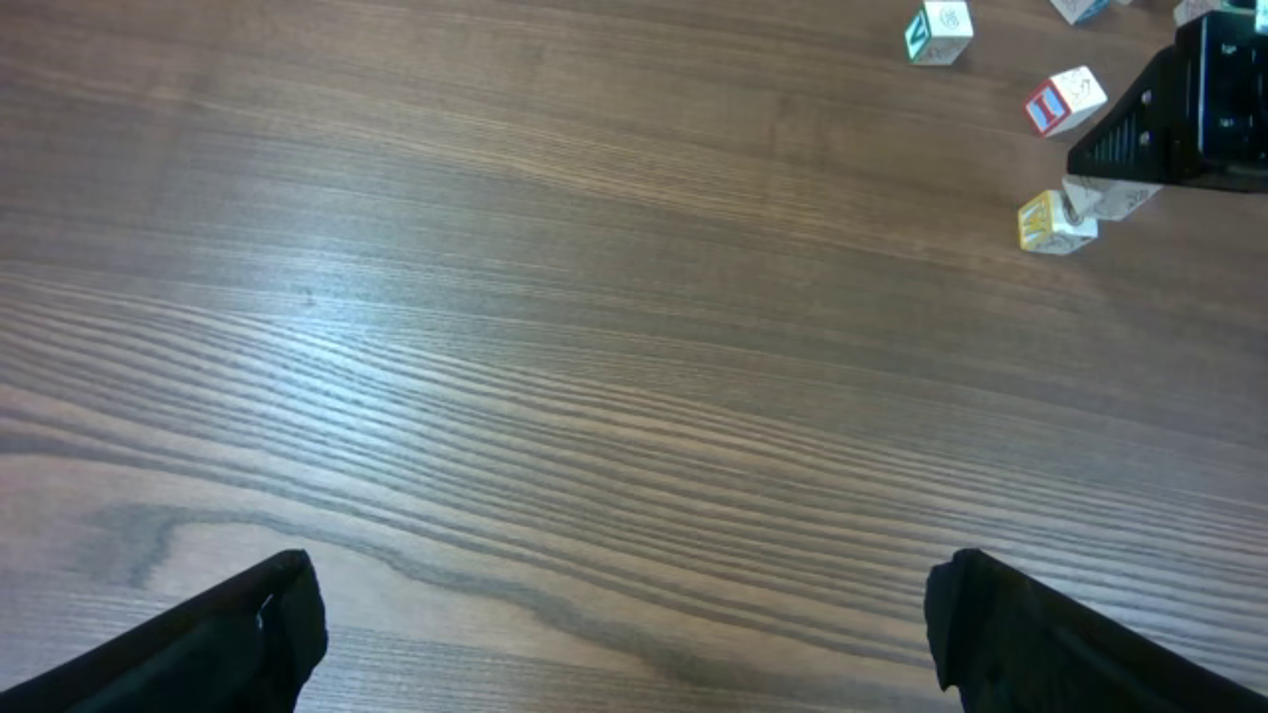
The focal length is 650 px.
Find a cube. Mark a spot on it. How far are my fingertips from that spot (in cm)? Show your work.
Where the fingertips would meet: pixel (629, 585), depth ≈ 9.5 cm
Cube: pixel (940, 30), depth ≈ 42.7 cm
Ahead = object depth − fingertip depth = 42.7 − 9.5 = 33.2 cm
Right of the fingertips ≈ 20.5 cm
Down from the fingertips ≈ -25.3 cm
Total distance = √(ahead² + right² + down²) = √(33.2² + 20.5² + (-25.3)²) = 46.5 cm
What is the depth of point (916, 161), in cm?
43.4
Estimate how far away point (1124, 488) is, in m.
0.385
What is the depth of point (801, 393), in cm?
38.4
